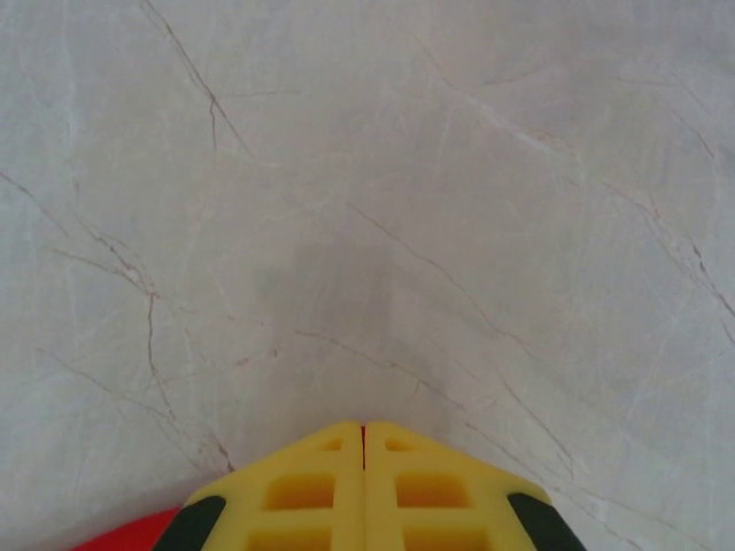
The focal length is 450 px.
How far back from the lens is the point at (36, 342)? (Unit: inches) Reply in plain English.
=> The point at (36, 342) appears at a camera distance of 3.6 in.
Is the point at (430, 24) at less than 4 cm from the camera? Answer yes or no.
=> no
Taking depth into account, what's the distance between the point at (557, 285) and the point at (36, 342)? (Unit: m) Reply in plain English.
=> Straight-line distance, the point at (557, 285) to the point at (36, 342): 0.112 m.
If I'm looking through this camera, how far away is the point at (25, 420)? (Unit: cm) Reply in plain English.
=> Seen from the camera, the point at (25, 420) lies at a depth of 9.1 cm.
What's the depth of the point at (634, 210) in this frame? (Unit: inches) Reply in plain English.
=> Seen from the camera, the point at (634, 210) lies at a depth of 4.1 in.
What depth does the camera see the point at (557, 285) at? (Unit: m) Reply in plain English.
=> From the viewpoint of this photo, the point at (557, 285) is 0.101 m away.
